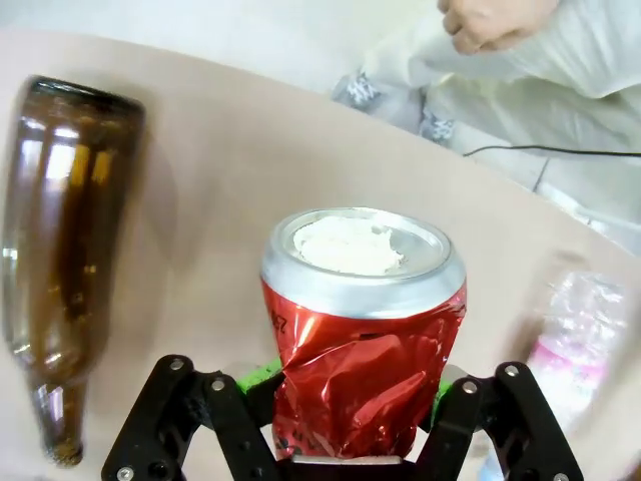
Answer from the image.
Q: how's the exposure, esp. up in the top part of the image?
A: It's very bright and looks washed out up there.
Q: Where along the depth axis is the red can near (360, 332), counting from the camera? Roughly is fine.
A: Roughly 9 cm
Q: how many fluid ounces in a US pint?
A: 16 fluid ounces
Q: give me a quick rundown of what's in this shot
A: A black gripper holds a crumpled red can above a beige table, with a brown glass bottle on the left, a clear plastic bottle on the right and part of a person at the top right.
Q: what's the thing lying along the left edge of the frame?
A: It's a brown glass bottle.
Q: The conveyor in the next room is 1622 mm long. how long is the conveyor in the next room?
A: 1622 mm
